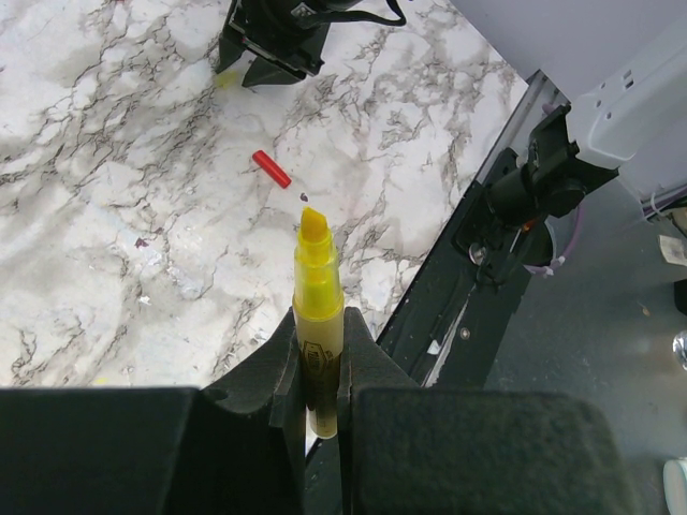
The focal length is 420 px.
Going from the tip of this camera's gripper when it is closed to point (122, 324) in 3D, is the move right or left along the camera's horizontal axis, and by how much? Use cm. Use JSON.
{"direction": "left", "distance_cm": 15.7}

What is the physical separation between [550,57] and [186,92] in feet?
1.868

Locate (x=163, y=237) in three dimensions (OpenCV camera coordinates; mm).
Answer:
(-148, -20, 338)

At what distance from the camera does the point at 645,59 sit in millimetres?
334

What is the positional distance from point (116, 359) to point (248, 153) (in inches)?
8.32

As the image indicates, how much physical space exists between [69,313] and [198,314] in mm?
87

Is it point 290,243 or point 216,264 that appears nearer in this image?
point 216,264

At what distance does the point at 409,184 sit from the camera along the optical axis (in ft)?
1.573

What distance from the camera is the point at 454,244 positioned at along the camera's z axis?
1.574 ft

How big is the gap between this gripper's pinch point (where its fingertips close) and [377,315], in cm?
26.2

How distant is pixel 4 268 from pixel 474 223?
0.444 m

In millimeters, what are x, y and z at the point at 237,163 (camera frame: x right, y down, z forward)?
(-101, -92, 388)

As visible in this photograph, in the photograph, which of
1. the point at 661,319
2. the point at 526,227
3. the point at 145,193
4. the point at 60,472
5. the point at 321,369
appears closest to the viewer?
the point at 60,472

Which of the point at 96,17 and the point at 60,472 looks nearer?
the point at 60,472

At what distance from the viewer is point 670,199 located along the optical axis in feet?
2.243

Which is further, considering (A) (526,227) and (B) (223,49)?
(A) (526,227)

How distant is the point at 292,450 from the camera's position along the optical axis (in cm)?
7.2

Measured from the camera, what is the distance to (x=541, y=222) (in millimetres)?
561

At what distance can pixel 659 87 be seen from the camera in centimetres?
32.4

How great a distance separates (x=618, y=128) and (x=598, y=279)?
292 millimetres

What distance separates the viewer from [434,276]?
1.491 ft

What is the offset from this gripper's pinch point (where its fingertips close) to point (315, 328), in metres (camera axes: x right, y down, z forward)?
(0.000, -0.004, -0.057)

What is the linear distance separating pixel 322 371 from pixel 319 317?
0.020m

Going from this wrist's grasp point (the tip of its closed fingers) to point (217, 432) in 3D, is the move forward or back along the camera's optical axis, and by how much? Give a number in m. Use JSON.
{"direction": "back", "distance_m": 0.107}

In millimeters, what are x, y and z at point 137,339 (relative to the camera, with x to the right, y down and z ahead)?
(-154, 56, 307)

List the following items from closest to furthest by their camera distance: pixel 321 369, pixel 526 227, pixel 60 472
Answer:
pixel 60 472, pixel 321 369, pixel 526 227

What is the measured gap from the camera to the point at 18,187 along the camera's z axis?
30.1 centimetres
